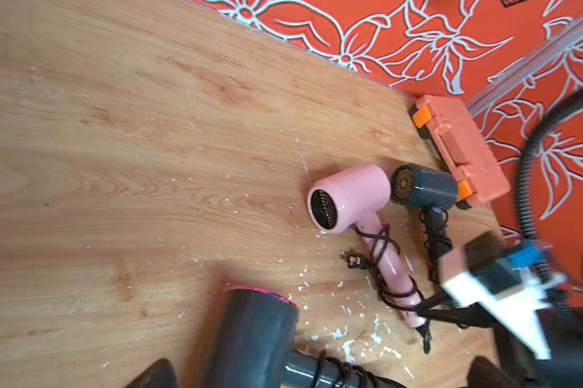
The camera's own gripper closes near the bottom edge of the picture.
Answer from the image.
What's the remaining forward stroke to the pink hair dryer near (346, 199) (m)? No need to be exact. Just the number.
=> 0.28
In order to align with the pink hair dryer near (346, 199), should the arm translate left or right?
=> right
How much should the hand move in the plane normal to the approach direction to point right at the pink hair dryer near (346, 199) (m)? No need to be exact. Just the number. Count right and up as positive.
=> [0.04, -0.07]
